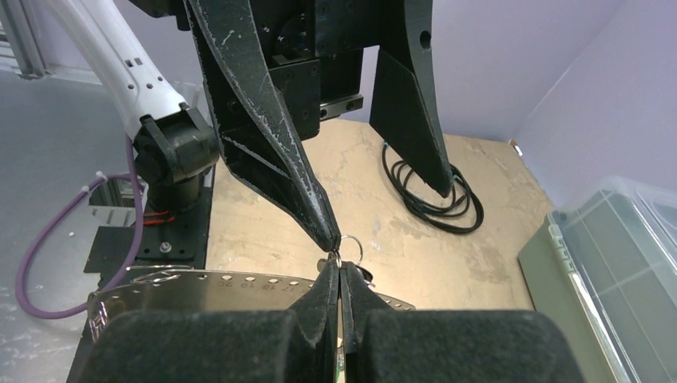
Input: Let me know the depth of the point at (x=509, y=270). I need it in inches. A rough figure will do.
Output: 23 inches.
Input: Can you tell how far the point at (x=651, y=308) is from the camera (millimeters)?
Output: 381 millimeters.
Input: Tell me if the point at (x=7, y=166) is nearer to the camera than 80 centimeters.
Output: Yes.
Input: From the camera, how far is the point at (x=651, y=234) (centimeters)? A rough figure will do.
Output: 41 centimeters.
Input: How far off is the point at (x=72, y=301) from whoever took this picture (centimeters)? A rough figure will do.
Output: 37 centimeters.
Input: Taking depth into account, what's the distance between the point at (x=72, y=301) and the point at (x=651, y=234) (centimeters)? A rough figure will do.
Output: 66 centimeters.
